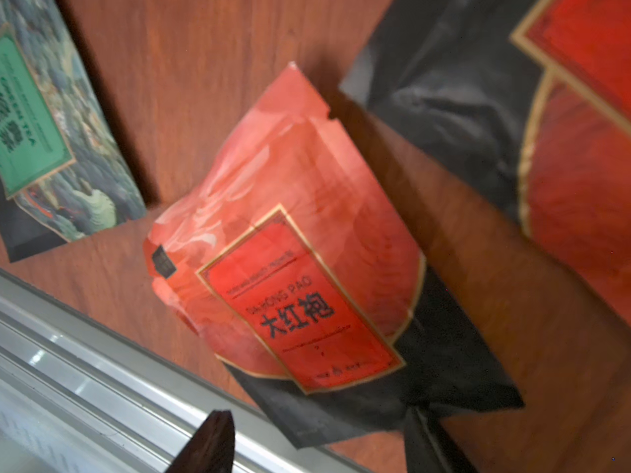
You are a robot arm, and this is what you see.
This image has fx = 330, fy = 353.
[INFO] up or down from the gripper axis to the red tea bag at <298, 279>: Up.
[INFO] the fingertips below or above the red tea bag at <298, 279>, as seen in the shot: Below.
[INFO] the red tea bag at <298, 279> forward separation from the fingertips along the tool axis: 0.3 inches.
